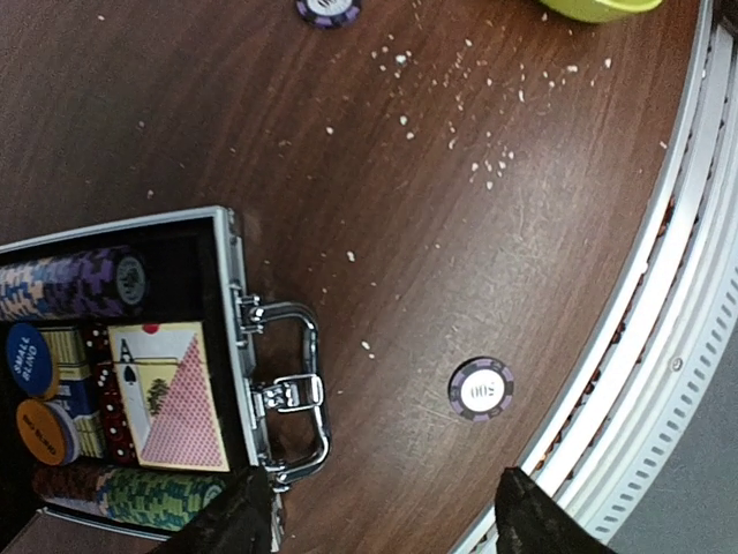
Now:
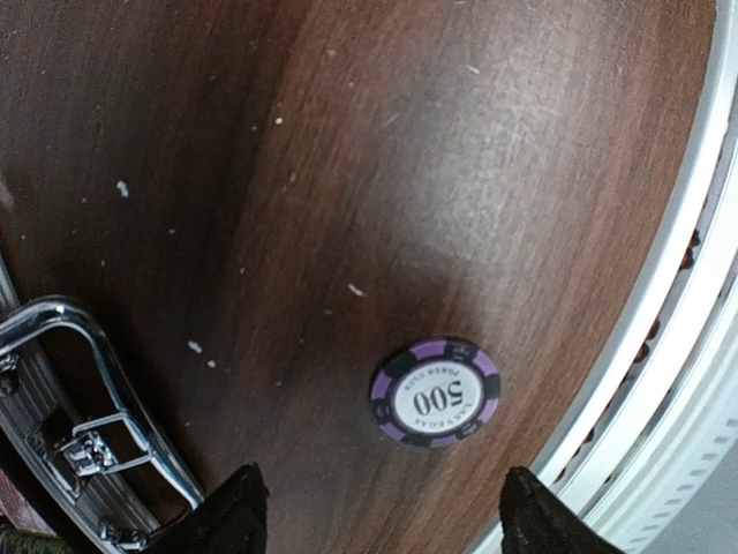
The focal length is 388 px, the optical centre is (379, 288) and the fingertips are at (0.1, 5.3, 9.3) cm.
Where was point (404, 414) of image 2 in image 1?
[465, 397]
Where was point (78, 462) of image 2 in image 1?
[272, 400]
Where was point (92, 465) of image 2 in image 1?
[279, 404]
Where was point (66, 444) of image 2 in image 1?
[267, 388]
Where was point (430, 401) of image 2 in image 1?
[479, 391]
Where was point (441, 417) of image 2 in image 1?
[482, 402]
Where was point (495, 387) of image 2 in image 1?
[510, 389]
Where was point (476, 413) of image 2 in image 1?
[500, 402]
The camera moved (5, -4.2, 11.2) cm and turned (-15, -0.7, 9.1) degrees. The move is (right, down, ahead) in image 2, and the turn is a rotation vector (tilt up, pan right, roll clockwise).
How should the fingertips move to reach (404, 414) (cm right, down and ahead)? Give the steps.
Same point in image 1: (465, 397)
Lens distortion: small
Corrected for the turn = (465, 397) rotated by (15, 0.7, -9.1) degrees = (475, 279)
Shift in y = 279 - 414 = -135 px
Pixels from centre = 279 - 288 = -9 px
Depth = (focal length × move down - pixels from centre × move ahead) / shift = (388 × (-4.2) - (-9) × 11.2) / (-135) = (-1629.6 - (-100.8)) / (-135) = -1528.8 / (-135) = 11.3 cm
Right of the camera = (x - centre x) × depth / focal length = (404 - 379) × 11.3 / 388 = 0.7 cm
Down from the camera = (y - centre y) × depth / focal length = (414 - 288) × 11.3 / 388 = 3.7 cm
Offset = (right, down, depth) - fingertips = (0.7, 3.7, 11.3) - (0.1, 5.3, 9.3) = (0.6, -1.6, 2.0) cm
Between the fingers? no
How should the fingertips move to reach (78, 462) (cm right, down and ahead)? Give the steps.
Same point in image 1: (272, 400)
Lens distortion: too large to triangulate
Depth by eye ≈ 9.3 cm
Right of the camera ≈ -9.9 cm
Down from the camera ≈ 5.7 cm
Offset = (right, down, depth) - fingertips = (-9.9, 5.7, 9.3) - (0.1, 5.3, 9.3) = (-10.0, 0.4, 0.0) cm
Between the fingers? no
